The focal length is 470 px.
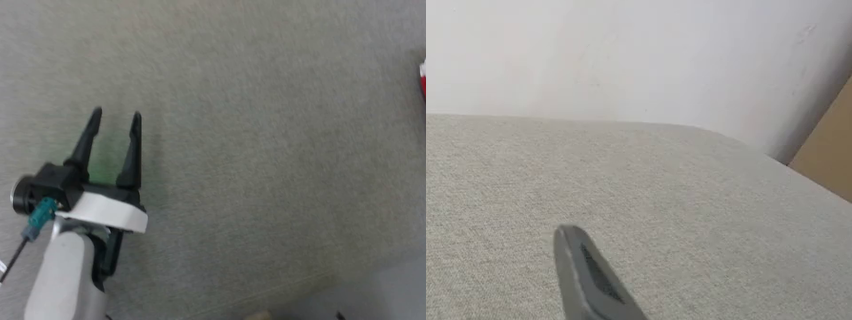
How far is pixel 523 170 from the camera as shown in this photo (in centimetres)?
30.2

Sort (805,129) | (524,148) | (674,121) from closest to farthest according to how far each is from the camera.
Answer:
(524,148), (674,121), (805,129)

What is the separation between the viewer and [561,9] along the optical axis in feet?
1.82

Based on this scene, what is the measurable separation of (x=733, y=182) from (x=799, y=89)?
25.23 inches

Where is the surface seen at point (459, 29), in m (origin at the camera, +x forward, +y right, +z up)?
(0.473, -0.183, 0.140)

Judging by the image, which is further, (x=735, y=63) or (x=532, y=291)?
(x=735, y=63)

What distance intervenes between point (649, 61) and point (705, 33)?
0.10 m

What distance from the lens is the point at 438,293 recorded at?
0.559ft

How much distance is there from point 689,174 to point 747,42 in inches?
19.00

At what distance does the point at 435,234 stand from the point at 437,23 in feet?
1.06

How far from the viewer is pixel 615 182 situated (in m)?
0.34

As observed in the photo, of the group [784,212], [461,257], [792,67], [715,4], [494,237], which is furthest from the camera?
[792,67]

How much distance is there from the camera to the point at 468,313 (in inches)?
6.65

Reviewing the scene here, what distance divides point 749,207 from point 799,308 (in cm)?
12.6

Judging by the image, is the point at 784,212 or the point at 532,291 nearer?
the point at 532,291

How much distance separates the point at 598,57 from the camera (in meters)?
0.64

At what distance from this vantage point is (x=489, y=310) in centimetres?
17.6

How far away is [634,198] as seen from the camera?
32.9cm

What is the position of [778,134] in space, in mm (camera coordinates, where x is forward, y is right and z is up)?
(1087, 266, 49)

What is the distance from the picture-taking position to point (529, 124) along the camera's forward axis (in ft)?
1.29

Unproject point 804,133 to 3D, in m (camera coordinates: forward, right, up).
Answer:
(1.144, 0.329, 0.055)

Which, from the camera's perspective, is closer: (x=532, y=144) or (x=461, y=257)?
(x=461, y=257)

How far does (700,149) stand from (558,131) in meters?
0.17
